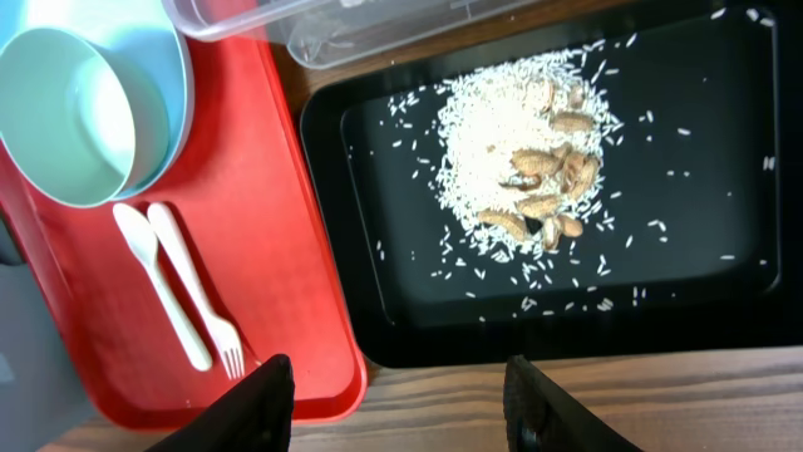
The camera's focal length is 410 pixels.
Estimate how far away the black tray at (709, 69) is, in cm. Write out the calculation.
Physical size ≈ 26.9 cm
Edges: (317, 196), (794, 168)
Size in pixels = √((794 − 317)² + (196 − 168)²) = 478 px
Depth = focal length × physical size / size in pixels = 410 × 26.9 / 478 = 23.1 cm
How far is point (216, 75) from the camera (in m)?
0.291
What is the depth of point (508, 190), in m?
0.256
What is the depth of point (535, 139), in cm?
24.5
